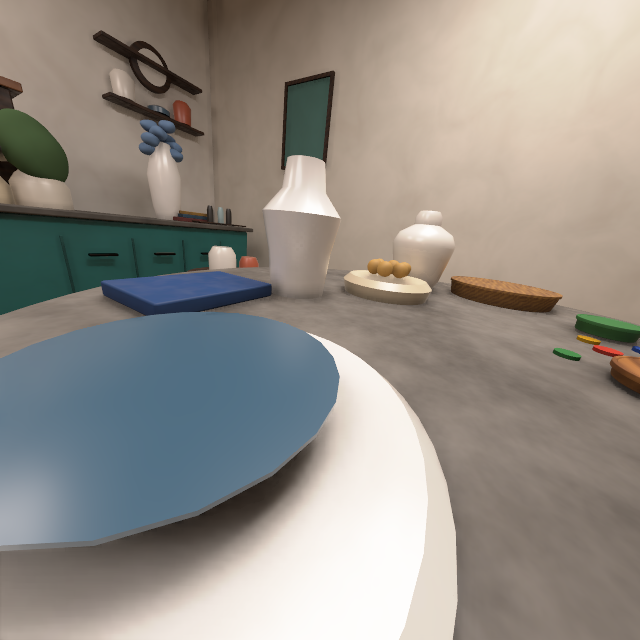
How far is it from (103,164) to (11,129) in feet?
3.658

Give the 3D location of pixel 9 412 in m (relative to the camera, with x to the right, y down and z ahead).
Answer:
(-0.175, 0.052, 0.137)

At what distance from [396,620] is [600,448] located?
0.296 m

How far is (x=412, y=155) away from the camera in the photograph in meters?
2.016

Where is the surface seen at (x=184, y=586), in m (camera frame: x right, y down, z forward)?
(-0.059, 0.117, 0.107)

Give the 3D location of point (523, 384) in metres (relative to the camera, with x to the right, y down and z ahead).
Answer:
(0.299, 0.095, 0.359)

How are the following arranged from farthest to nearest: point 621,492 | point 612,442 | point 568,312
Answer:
point 568,312
point 612,442
point 621,492

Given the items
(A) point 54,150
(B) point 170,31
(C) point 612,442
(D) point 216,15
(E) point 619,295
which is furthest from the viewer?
(D) point 216,15

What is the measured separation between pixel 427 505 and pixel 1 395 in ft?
0.880

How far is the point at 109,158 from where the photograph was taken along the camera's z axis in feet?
7.647

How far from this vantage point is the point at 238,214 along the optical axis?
10.378ft

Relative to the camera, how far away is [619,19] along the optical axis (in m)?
1.357

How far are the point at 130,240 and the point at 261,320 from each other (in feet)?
6.818

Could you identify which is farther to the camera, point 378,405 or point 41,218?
point 41,218

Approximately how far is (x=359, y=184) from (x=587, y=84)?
149.3 centimetres

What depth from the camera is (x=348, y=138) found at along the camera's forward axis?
2.244 meters

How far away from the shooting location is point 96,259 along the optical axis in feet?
5.466

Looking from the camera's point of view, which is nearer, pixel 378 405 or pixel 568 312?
pixel 378 405

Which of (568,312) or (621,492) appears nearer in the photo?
(621,492)

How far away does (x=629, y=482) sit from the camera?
215 millimetres

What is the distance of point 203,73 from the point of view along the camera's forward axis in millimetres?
2821

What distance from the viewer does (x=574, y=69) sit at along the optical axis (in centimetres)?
147.9

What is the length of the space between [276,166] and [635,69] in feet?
8.649
